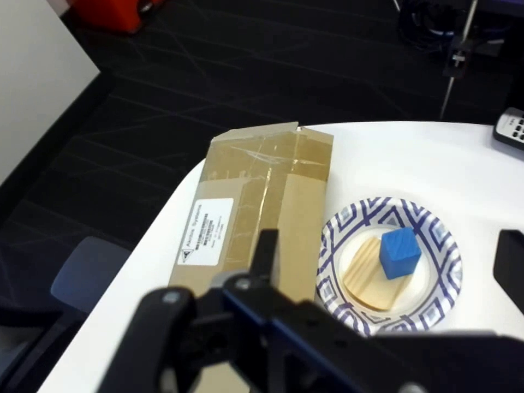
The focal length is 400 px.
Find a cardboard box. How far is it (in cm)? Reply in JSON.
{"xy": [262, 183], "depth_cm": 43.1}
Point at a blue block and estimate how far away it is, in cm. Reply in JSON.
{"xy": [401, 251], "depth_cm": 38.1}
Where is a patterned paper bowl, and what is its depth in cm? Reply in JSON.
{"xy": [374, 216], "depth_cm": 45.4}
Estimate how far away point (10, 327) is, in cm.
61.7
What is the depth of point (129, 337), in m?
0.093
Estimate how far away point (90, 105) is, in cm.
162.1
